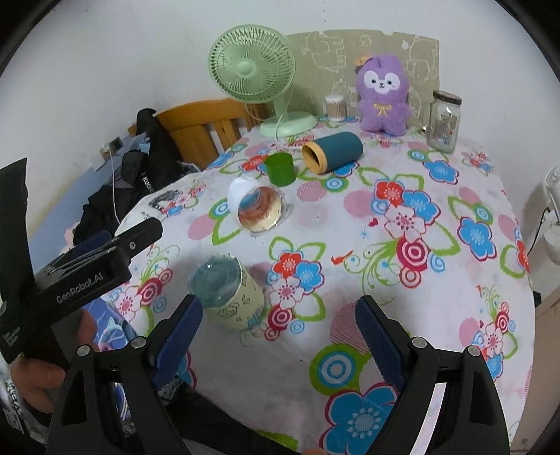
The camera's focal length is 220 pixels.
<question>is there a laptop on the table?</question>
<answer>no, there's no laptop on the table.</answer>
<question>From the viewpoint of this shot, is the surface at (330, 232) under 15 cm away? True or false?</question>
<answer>false</answer>
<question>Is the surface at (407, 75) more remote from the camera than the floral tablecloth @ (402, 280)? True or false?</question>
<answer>true</answer>
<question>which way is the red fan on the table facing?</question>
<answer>the fan is green, not red; it faces the camera</answer>
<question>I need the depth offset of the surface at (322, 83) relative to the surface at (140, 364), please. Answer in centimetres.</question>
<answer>45.5 cm</answer>
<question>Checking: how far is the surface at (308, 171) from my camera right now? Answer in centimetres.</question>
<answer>40.0 cm</answer>
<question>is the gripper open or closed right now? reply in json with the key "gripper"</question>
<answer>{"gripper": "open"}</answer>
